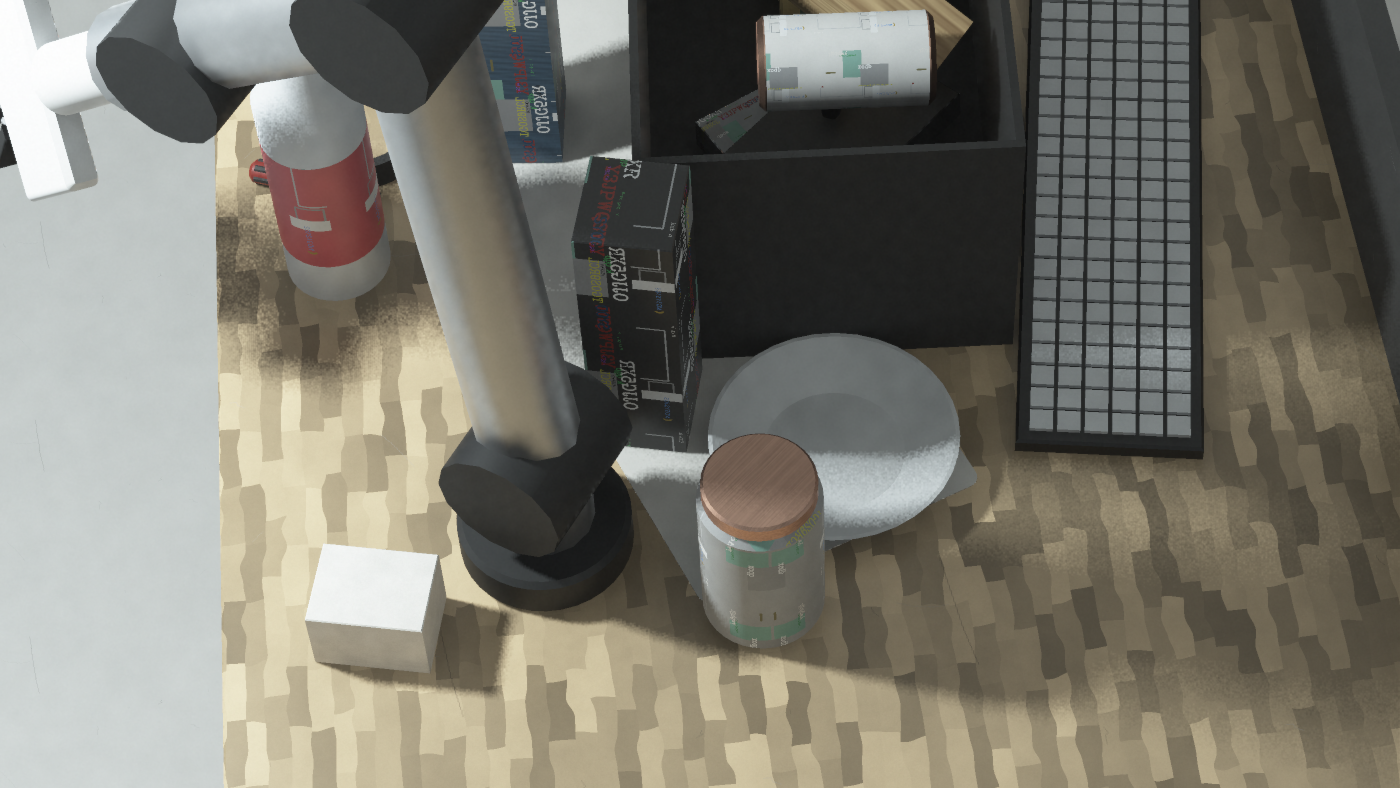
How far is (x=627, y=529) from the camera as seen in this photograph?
2.25 meters

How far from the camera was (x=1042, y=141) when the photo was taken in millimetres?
2453

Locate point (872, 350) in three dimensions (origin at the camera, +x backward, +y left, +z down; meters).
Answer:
(-2.343, -0.122, -0.031)

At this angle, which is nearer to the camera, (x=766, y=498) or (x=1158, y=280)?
(x=766, y=498)

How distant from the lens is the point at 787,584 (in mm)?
2162

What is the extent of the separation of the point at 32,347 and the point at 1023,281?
4.412 ft

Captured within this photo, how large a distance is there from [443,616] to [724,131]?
44.2 cm

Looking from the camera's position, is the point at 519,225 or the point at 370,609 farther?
the point at 370,609

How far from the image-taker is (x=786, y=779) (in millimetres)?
2171

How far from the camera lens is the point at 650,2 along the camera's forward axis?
2565mm

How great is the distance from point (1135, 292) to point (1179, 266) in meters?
0.04

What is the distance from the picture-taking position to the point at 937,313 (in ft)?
7.66

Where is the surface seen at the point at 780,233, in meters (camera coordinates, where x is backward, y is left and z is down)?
(-2.255, -0.055, -0.109)

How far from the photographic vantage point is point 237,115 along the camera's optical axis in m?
2.52

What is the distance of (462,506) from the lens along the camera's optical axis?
219.8 centimetres

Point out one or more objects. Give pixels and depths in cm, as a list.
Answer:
- jar (761, 540): 211.9 cm
- keyboard (1112, 231): 240.6 cm

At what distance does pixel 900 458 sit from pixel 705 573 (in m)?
0.20

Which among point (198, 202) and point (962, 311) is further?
point (198, 202)
